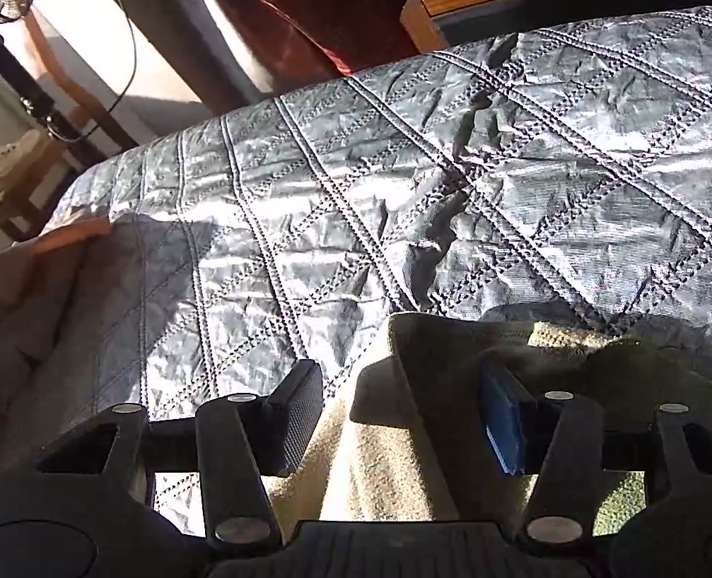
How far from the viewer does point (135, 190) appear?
46.9cm

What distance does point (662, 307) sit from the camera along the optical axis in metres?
0.14

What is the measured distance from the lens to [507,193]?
8.15 inches

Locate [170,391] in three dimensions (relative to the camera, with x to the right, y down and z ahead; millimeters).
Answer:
(-98, 54, 262)

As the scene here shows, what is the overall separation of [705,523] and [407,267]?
0.17 m

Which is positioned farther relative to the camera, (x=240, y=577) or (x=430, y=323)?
(x=430, y=323)

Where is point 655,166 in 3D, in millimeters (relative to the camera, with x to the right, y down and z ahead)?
(113, -46, 173)

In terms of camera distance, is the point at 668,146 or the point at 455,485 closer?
the point at 455,485

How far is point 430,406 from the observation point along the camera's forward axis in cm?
15.6

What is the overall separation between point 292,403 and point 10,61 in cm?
110.5

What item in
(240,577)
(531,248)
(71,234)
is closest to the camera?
(240,577)

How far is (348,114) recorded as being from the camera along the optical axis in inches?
12.26

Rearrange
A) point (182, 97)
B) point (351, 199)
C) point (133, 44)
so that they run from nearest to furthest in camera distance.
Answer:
point (351, 199) < point (133, 44) < point (182, 97)

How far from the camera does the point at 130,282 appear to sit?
363 millimetres

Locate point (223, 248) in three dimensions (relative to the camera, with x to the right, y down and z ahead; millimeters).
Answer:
(-80, -24, 311)

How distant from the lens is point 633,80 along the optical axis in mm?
196

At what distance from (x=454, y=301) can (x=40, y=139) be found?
1416mm

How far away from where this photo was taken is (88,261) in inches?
17.29

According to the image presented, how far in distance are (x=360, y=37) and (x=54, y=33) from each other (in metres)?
0.82

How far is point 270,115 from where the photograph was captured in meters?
0.38

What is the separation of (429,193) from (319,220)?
0.07 m

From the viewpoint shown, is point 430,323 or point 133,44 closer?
point 430,323
